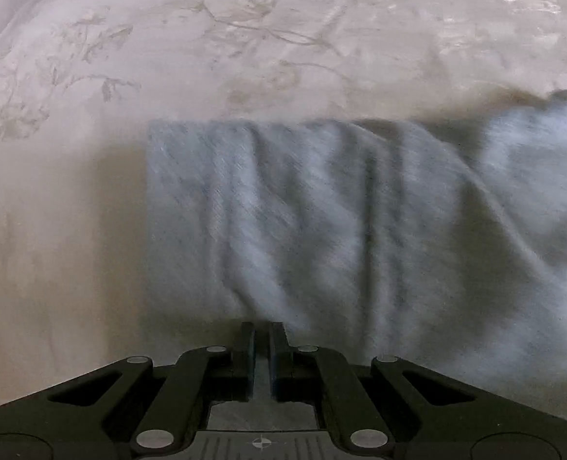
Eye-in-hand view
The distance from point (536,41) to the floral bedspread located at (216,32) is 283 mm.
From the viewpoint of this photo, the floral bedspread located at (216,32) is 261 mm away.
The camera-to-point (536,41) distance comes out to 227 mm.
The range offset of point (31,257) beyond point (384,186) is 44 mm.
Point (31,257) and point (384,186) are 221 mm apart.
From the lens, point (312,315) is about 144 mm away.
